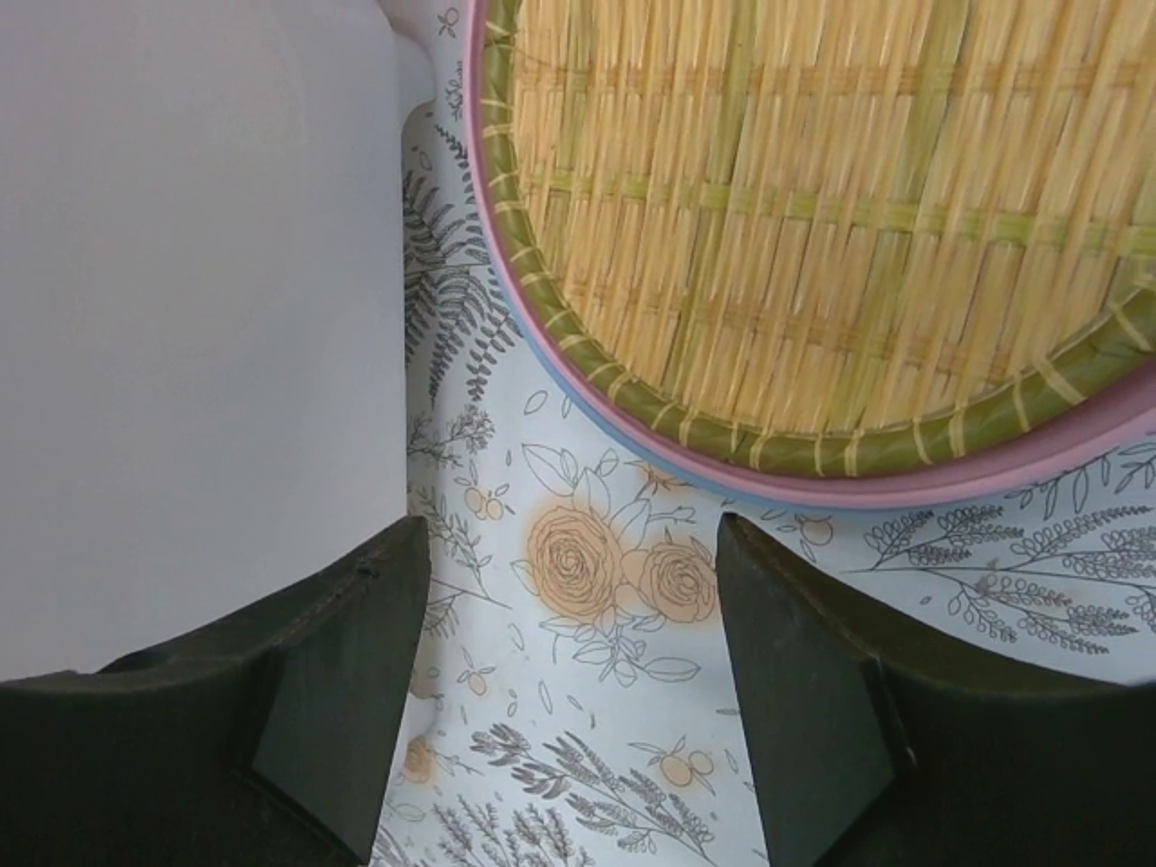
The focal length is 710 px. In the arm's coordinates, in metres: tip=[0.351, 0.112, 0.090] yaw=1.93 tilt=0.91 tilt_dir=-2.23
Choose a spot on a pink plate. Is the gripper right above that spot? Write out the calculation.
Pink plate: pixel (1012, 474)
Going straight down, the gripper lands at: (720, 475)
Error right in the image ≈ 0.075 m
Error up in the image ≈ 0.013 m
Image right, in the arm's axes = (cos(yaw), sin(yaw)) = (cos(1.93), sin(1.93)) = (-0.352, 0.936)
Image up, in the arm's axes = (-sin(yaw), cos(yaw)) = (-0.936, -0.352)
Move = error right · image right + error up · image up = 0.075 · (-0.352, 0.936) + 0.013 · (-0.936, -0.352) = (-0.039, 0.066) m
Target = tip + move = (0.351, 0.112) + (-0.039, 0.066) = (0.312, 0.178) m
Distance to move = √((-0.039)² + 0.066²) = 0.077 m
Lined up (within 0.02 m)? 0.077 ≥ 0.02, so no
